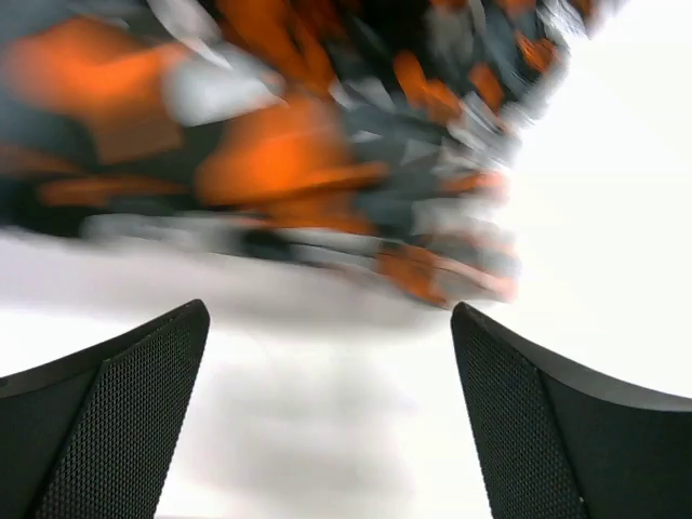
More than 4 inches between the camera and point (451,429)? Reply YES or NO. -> YES
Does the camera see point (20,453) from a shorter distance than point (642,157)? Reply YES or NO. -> YES
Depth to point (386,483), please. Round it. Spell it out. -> eleven inches
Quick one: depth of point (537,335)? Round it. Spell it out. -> eleven inches
